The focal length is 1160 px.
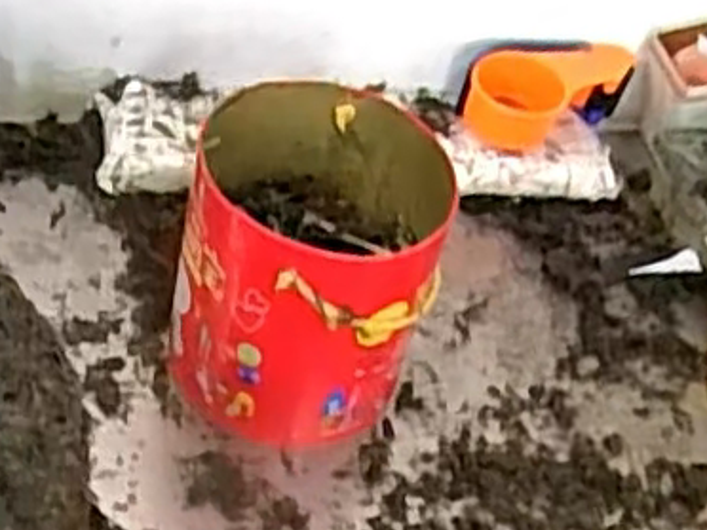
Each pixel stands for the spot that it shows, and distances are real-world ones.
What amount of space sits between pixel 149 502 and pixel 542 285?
378 millimetres

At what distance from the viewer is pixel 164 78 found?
3.244ft

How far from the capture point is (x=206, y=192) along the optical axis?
2.296 ft

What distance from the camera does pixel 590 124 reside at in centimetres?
105.8

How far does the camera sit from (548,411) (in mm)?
855

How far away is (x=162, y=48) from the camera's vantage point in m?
0.960

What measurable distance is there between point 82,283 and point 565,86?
44.1 cm

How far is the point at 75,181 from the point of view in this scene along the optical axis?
0.922 m

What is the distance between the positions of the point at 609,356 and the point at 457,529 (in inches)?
8.47

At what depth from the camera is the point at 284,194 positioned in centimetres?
79.3

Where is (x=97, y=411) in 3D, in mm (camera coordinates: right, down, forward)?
(-177, 101, 776)

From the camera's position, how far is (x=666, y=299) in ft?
3.161

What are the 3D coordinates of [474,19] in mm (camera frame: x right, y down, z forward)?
(95, -205, 992)

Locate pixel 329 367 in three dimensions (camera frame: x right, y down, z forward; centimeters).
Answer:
(-1.8, 6.4, 72.3)

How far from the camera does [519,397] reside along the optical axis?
861 mm
